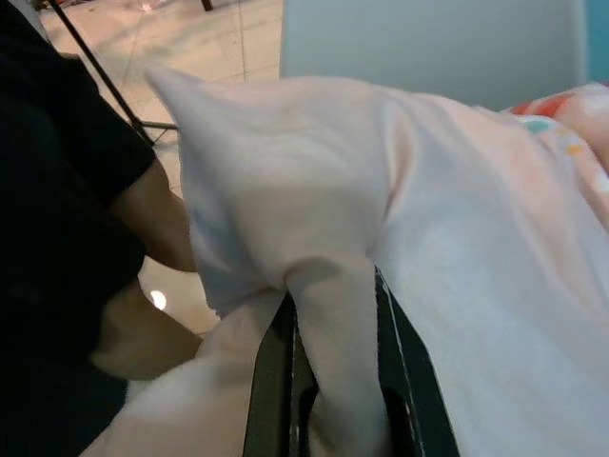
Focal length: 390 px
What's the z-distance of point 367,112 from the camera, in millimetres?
I'd estimate 134 mm.

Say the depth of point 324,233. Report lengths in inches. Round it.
About 3 in.

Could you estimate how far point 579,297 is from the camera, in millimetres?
I'd estimate 121 mm.

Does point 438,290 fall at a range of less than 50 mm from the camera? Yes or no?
no

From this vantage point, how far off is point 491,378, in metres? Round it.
About 0.09 m from the camera.

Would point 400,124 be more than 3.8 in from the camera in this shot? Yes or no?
yes

